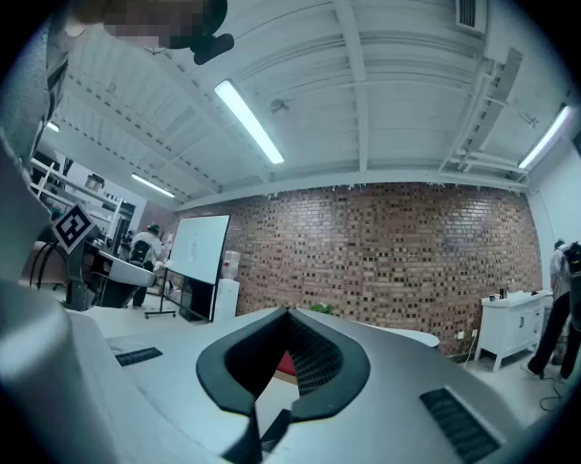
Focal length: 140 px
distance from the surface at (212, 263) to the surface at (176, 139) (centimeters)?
I get 242 cm.
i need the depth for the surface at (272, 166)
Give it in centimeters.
The depth is 276 cm.
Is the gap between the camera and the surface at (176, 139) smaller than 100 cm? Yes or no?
No
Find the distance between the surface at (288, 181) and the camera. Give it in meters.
Roughly 2.72 m.
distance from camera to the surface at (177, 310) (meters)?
I'd estimate 2.32 m.
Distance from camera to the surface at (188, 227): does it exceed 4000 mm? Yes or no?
No
